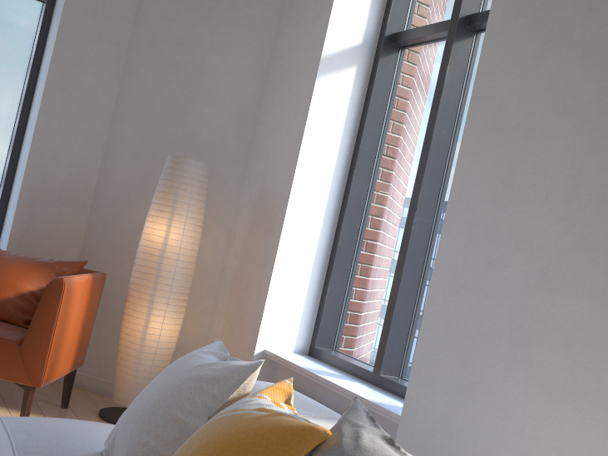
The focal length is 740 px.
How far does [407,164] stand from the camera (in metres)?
3.98

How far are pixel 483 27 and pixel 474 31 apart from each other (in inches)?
2.8

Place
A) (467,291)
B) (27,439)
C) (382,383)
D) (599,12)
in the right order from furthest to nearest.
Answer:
(382,383), (467,291), (599,12), (27,439)

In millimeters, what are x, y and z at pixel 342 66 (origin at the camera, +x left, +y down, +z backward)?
(-215, -905, -4151)

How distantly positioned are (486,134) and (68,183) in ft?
9.72

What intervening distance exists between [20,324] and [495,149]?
2.54 m

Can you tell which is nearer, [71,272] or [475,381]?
[475,381]

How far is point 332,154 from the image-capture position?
416cm

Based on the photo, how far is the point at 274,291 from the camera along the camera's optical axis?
405 cm

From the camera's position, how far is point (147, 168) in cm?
479

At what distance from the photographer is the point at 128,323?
4.16 meters

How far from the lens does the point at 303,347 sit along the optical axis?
13.7 feet

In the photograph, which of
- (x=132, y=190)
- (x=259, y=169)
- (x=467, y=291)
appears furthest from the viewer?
(x=132, y=190)

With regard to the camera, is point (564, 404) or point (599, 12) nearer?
point (564, 404)

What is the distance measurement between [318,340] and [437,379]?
1.45 m

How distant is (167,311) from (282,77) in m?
1.54

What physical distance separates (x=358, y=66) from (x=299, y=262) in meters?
1.17

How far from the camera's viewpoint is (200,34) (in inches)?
188

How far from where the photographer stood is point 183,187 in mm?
4181

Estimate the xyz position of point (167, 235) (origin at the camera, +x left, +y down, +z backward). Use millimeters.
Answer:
(765, 42, -4145)

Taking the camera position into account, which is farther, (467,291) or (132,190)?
(132,190)

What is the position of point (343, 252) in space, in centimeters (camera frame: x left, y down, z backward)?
(-23, 14, -419)

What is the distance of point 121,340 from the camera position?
419cm
